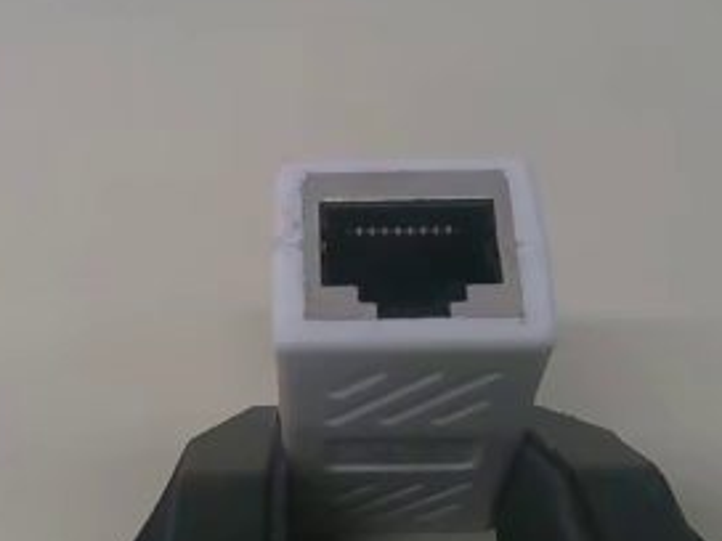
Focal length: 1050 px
In this image, the depth of point x=444, y=401 is roughly 3.2 inches.
Point x=399, y=468 sits 3.5 inches from the camera.
Measured from the camera, point x=542, y=446 is 3.3 inches away.
